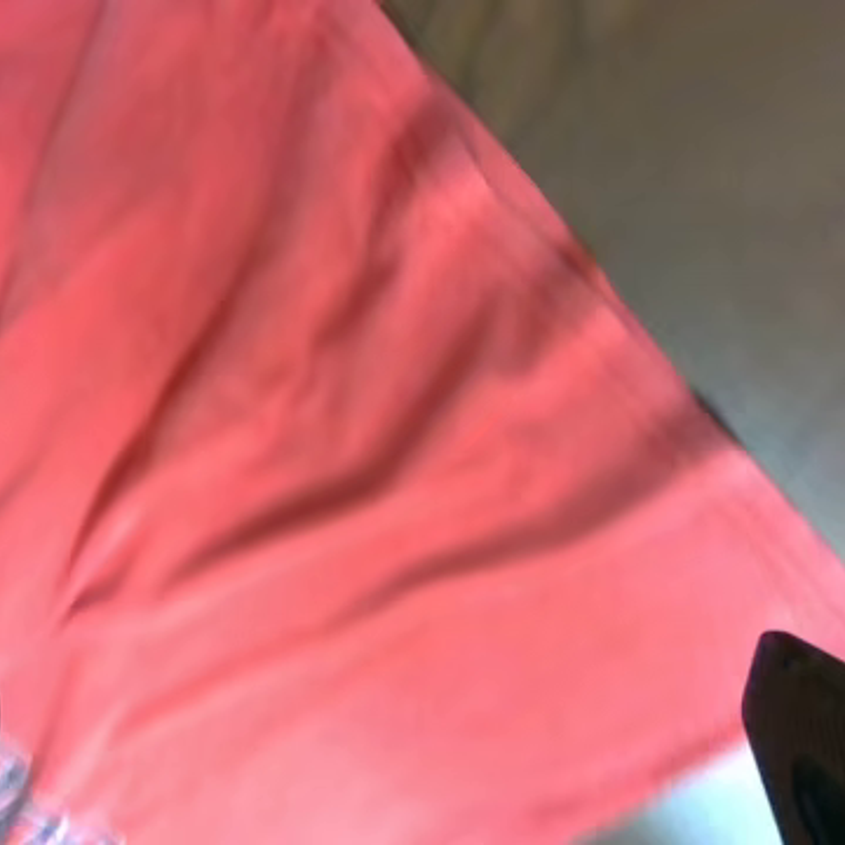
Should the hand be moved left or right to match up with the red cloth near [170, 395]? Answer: Left.
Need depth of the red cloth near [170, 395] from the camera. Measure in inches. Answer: Approximately 11.2 inches.
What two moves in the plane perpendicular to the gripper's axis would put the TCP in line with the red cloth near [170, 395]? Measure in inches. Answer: Left 2.9 inches / down 1.5 inches.
